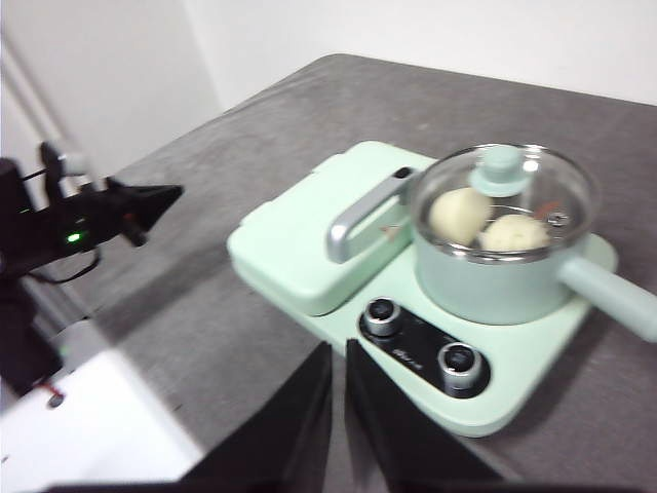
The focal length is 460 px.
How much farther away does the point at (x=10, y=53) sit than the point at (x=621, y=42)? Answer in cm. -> 48.4
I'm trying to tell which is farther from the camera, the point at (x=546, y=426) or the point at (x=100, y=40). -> point at (x=100, y=40)
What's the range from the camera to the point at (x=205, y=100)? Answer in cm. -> 160.8
